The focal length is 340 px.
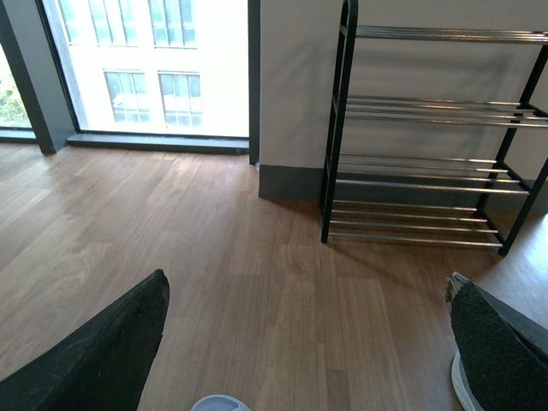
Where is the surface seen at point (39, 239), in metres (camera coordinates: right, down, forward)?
(-0.629, 0.078, 0.909)

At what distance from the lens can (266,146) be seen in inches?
42.49

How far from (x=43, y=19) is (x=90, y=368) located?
1753 mm

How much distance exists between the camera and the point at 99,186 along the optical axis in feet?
3.81

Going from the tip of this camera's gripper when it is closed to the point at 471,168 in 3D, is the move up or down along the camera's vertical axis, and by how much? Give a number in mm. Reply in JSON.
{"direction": "up", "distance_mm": 153}

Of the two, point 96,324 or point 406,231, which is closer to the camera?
point 96,324

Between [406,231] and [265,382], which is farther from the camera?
[406,231]

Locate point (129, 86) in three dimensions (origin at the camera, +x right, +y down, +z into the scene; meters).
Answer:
(-0.669, -0.573, 1.576)

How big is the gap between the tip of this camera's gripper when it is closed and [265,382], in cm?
56.3

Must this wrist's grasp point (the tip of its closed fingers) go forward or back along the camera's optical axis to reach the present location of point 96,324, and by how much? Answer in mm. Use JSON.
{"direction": "back", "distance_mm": 28}

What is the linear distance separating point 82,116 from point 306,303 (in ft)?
4.80

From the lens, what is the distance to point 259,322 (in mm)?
696

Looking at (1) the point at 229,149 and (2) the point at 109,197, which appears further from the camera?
(1) the point at 229,149

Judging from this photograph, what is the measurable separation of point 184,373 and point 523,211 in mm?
869

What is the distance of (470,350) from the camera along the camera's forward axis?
8.4 cm

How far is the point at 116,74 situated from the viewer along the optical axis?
60.86 inches

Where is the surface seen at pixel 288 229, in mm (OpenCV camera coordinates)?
(40, 55, 969)

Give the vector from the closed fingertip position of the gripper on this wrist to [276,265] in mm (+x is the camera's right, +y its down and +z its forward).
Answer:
(-1, 114, 735)

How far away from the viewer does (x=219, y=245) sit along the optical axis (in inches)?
35.47

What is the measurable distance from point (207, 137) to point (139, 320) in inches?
60.26

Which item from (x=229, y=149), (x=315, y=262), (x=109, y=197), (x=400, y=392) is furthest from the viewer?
(x=229, y=149)

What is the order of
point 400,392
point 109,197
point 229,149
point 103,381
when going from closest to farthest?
point 103,381 < point 400,392 < point 109,197 < point 229,149

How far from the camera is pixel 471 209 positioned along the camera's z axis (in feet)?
3.56

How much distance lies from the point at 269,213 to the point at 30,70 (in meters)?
1.14

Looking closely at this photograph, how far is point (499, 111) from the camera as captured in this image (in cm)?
86.2

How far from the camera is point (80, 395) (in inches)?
2.43

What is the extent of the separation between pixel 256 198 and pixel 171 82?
81.7cm
